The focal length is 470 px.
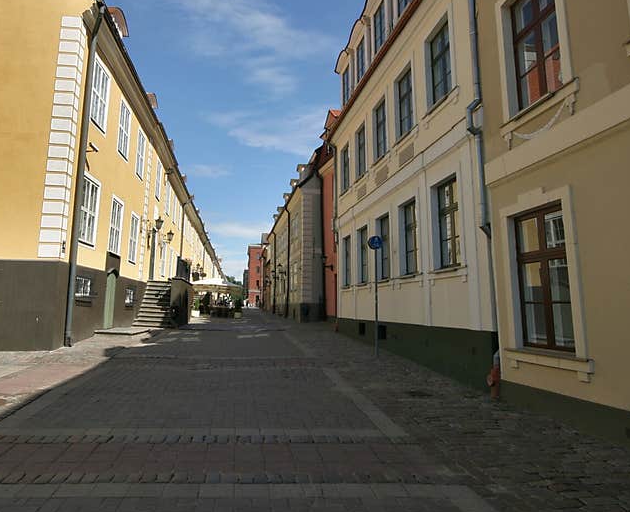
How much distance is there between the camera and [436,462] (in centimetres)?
431

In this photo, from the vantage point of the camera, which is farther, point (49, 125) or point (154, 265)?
point (154, 265)

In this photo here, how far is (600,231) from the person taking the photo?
5.27m

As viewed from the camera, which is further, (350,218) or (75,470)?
(350,218)

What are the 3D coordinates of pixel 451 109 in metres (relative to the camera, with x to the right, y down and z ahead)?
(2.58, -2.78, 8.91)

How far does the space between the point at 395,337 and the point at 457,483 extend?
7.91 metres

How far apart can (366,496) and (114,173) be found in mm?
14442

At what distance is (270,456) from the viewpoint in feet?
14.3

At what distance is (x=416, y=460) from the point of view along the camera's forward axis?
4354 millimetres

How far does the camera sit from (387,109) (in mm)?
12469

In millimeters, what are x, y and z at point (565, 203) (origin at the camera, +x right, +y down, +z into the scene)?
(3024, -639, 5756)

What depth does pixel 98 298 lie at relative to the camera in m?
14.1

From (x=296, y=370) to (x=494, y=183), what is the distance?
5084 mm

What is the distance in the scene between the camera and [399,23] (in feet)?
36.9

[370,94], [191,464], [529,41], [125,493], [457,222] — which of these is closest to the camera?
[125,493]

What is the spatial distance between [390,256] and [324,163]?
15.7 metres

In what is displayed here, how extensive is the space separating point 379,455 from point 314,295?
22.1m

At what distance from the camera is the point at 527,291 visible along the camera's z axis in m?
6.76

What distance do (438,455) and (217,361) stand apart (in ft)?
21.9

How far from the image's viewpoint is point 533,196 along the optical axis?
20.9 feet

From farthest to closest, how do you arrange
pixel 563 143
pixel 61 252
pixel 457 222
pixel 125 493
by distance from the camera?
pixel 61 252, pixel 457 222, pixel 563 143, pixel 125 493

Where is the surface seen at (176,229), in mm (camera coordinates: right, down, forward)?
(-9051, -1739, 30143)

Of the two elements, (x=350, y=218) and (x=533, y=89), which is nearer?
(x=533, y=89)
